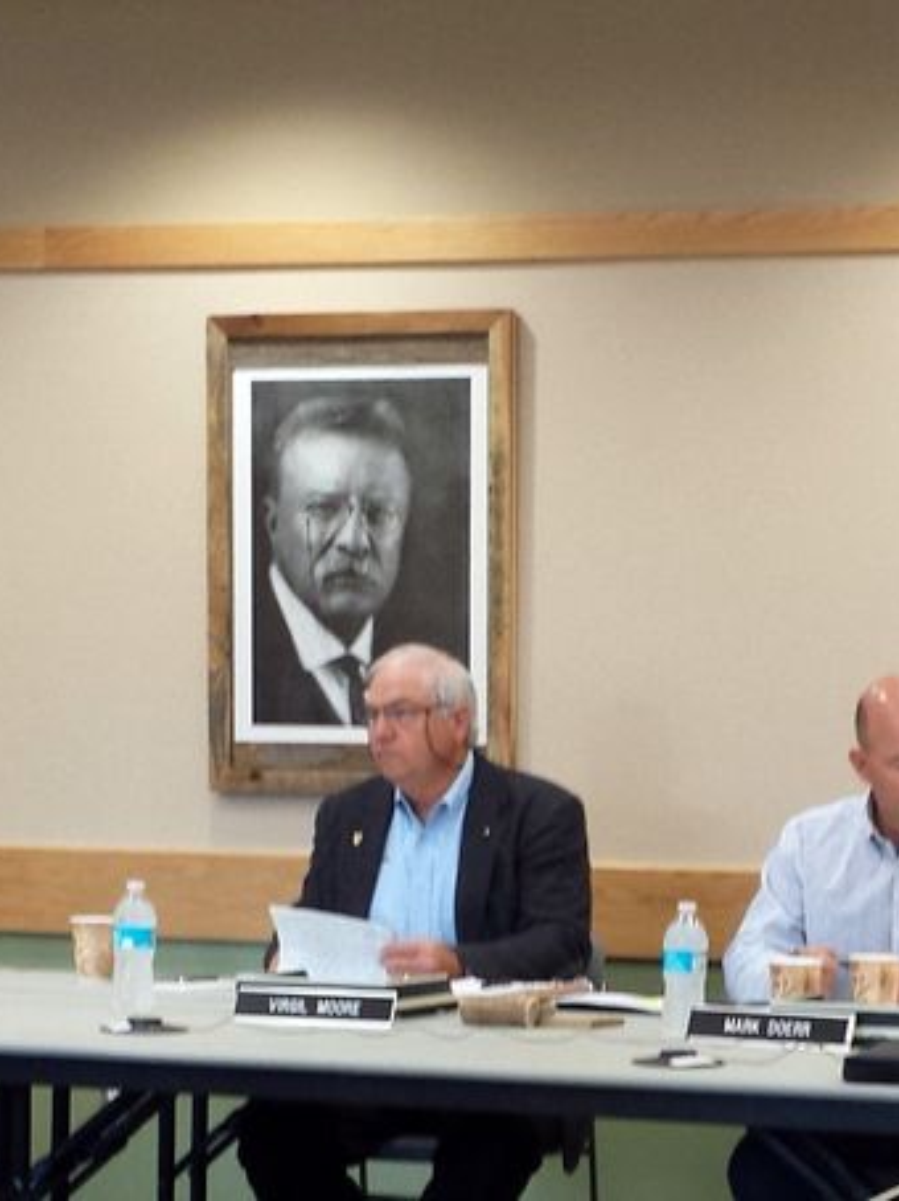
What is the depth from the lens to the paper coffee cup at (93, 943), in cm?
561.7
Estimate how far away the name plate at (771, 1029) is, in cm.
468.0
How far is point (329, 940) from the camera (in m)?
5.129
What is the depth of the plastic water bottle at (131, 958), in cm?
502.7
